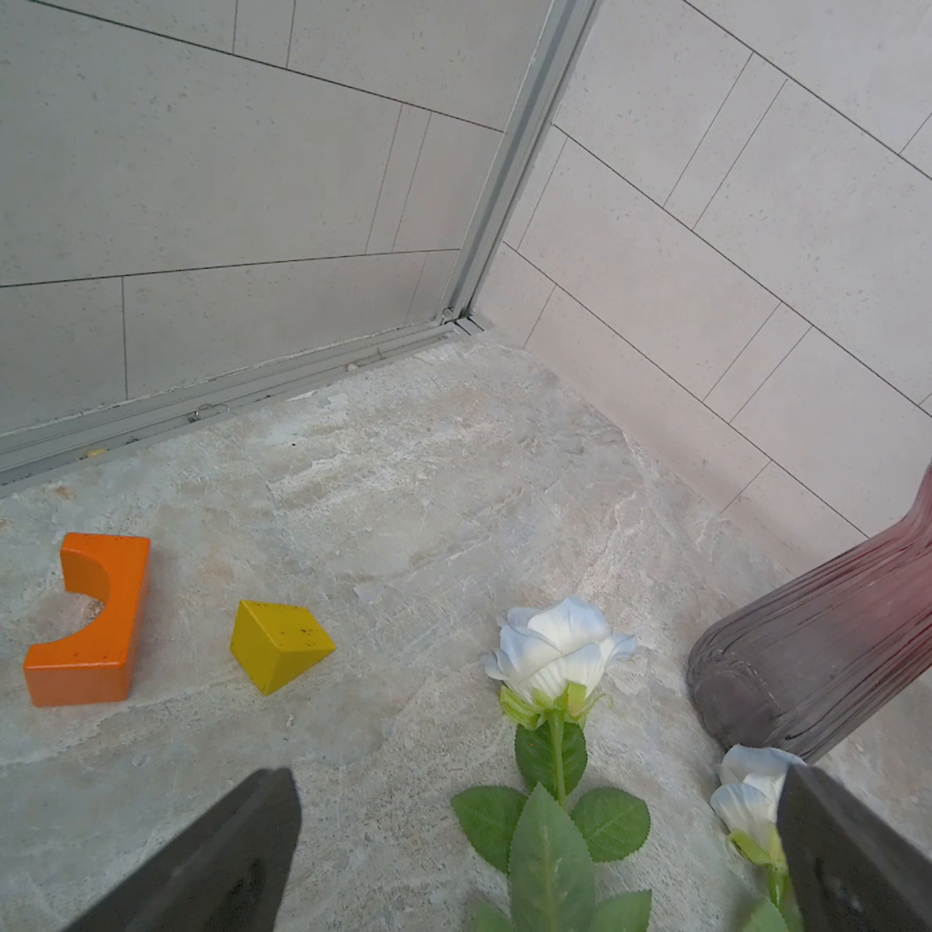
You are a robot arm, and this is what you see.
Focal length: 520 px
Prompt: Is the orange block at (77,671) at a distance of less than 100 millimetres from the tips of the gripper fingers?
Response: no

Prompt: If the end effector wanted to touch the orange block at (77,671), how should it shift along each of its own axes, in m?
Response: left: 0.176; down: 0.060; forward: 0.084

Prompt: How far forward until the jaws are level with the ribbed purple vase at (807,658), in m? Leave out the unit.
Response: 0.177

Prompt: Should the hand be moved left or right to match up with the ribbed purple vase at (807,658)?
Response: right

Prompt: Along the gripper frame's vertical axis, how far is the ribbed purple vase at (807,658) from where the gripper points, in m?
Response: down: 0.145

